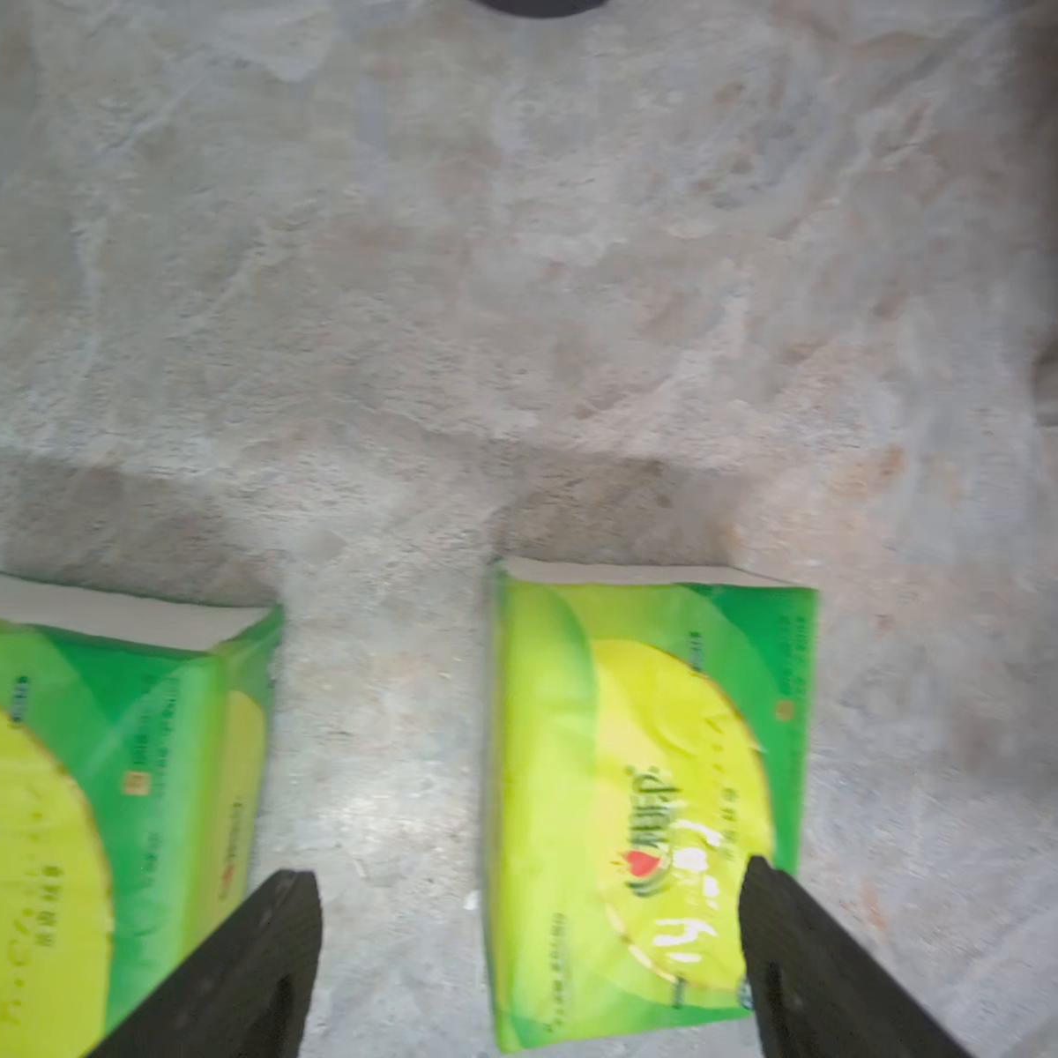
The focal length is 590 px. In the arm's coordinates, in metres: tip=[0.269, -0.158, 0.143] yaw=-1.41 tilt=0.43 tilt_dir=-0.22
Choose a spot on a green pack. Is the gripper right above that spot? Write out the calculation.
Green pack: at (654, 666)
Spot straight below the gripper: (476, 671)
Error right in the picture ≈ 0.046 m
Error up in the picture ≈ 0.015 m
Picture right, in the arm's axes = (cos(yaw), sin(yaw)) = (cos(-1.41), sin(-1.41)) = (0.160, -0.987)
Picture up, in the arm's axes = (-sin(yaw), cos(yaw)) = (0.987, 0.160)
Move = error right × picture right + error up × picture up = 0.046 × (0.160, -0.987) + 0.015 × (0.987, 0.160) = (0.022, -0.043) m
Target = tip + move = (0.269, -0.158) + (0.022, -0.043) = (0.291, -0.201) m
Length of the move = √(0.022² + (-0.043)²) = 0.048 m
Lined up (within 0.02 m)? 0.048 ≥ 0.02, so no
